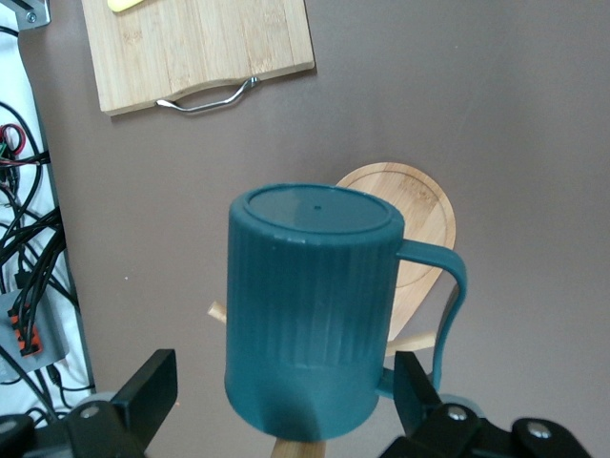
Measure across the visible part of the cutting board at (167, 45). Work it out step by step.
Real span ≈ 23.8 cm
Edge pixels: (92, 58), (306, 21)
Apparent span = √((306 - 92)² + (58 - 21)²) = 217 px
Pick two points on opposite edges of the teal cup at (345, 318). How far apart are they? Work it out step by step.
Real span ≈ 11.2 cm
Edge pixels: (343, 433), (348, 189)
Apparent span = √((348 - 343)² + (433 - 189)²) = 244 px
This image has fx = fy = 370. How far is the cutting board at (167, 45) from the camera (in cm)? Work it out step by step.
Depth = focal length × real span / apparent span = 370 × 23.8 / 217 = 40.6 cm
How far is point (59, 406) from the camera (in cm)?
44.0
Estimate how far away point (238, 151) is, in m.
0.405
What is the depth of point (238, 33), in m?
0.384
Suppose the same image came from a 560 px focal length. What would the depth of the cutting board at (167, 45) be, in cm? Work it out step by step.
Depth = focal length × real span / apparent span = 560 × 23.8 / 217 = 61.4 cm
